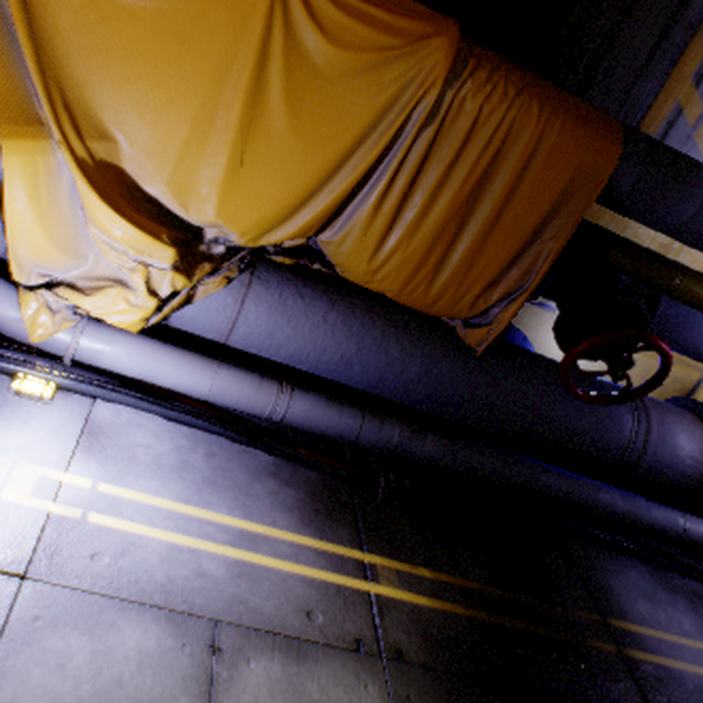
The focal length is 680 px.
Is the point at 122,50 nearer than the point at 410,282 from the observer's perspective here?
Yes

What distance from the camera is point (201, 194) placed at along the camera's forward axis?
3627 mm

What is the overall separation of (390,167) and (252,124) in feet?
2.64

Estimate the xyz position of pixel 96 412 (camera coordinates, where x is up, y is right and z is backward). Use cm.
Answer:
(-30, -131, -357)

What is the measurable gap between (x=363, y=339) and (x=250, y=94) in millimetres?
1649

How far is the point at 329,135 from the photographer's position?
142 inches

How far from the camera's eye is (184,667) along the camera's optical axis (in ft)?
8.60

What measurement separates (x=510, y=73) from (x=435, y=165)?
64 cm

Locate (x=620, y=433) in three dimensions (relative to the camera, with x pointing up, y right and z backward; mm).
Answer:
(-560, 1915, -4930)

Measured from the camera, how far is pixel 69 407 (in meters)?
3.50

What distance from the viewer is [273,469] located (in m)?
3.82

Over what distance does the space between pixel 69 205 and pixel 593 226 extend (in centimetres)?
313

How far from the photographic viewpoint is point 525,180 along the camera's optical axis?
12.8 ft

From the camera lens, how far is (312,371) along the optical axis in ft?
14.3

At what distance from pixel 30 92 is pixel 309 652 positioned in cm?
277

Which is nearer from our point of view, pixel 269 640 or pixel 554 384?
pixel 269 640

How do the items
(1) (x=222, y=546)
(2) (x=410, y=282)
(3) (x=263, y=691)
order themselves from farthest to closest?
(2) (x=410, y=282)
(1) (x=222, y=546)
(3) (x=263, y=691)

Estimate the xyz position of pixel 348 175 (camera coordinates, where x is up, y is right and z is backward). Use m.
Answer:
(0.99, -0.02, -3.73)

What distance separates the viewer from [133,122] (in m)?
3.38

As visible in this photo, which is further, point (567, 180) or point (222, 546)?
point (567, 180)

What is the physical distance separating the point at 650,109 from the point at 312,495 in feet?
12.5

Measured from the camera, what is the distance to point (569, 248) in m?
4.35

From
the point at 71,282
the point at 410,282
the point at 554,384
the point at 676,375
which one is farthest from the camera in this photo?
the point at 676,375
